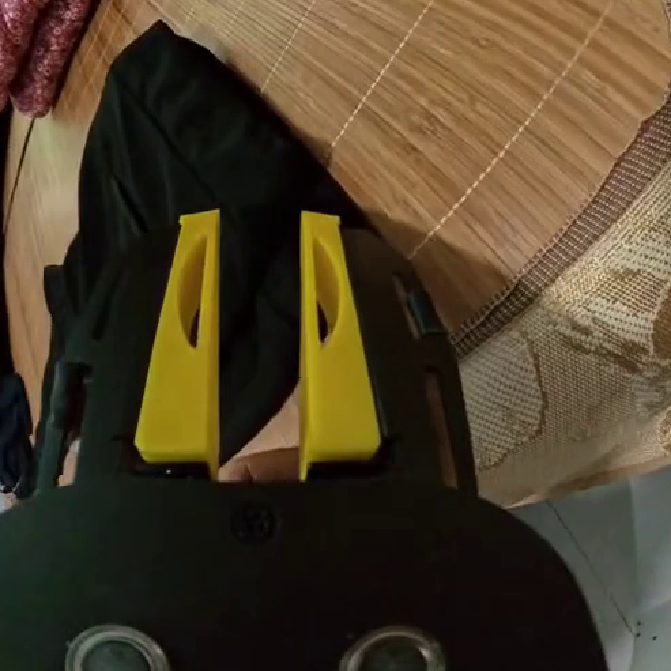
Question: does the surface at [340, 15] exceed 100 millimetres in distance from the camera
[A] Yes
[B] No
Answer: [A]

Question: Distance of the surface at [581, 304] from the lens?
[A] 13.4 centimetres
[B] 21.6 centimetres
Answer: [A]

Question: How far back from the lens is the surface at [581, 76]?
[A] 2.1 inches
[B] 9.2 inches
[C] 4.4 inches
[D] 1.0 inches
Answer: [C]

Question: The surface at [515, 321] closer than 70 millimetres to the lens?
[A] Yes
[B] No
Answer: [B]

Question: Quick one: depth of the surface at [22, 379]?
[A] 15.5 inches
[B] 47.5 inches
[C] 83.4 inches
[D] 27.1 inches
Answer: [D]

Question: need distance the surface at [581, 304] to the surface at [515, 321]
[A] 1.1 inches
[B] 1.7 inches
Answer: [A]

